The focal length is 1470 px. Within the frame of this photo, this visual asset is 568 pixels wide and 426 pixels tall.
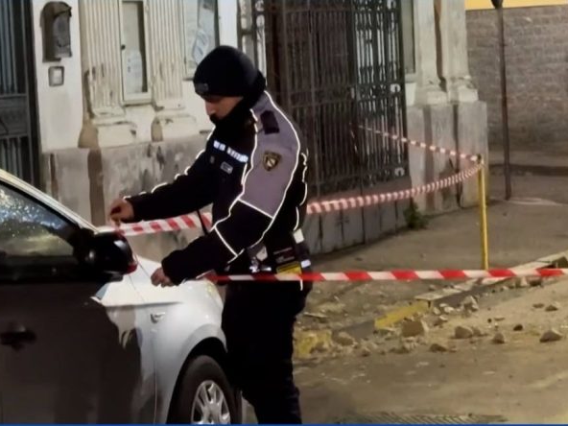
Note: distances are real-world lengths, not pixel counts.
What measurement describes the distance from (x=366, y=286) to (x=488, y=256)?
206cm

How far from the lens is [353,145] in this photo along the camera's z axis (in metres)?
15.6

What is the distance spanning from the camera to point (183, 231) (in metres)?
13.1

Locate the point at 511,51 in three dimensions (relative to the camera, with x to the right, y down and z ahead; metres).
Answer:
(4.35, -3.08, 28.05)

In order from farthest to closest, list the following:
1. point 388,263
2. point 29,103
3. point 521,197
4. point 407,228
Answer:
1. point 521,197
2. point 407,228
3. point 388,263
4. point 29,103

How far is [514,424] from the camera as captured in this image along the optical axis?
307 inches

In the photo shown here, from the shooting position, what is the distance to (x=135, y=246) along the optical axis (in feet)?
40.6

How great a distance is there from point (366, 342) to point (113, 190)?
9.59 feet

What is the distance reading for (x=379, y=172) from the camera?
53.1ft

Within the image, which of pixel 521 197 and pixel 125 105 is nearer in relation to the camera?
pixel 125 105

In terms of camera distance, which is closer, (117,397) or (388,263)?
(117,397)

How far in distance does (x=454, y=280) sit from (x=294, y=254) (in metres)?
6.97

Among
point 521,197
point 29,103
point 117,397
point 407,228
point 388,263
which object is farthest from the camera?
point 521,197

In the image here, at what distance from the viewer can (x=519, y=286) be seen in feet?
42.0

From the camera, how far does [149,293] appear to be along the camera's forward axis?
20.1ft

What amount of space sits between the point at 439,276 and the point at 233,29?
5.86m

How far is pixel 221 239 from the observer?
5.73 m

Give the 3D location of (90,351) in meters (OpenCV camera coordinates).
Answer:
(-0.73, 0.52, 5.55)

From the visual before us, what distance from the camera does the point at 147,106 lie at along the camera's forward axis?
13.2m

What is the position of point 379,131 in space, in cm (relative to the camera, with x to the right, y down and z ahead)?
(106, -90, 1625)

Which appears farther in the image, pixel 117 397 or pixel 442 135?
pixel 442 135

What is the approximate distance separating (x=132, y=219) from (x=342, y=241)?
8.95 meters

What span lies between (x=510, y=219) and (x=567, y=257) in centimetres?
356
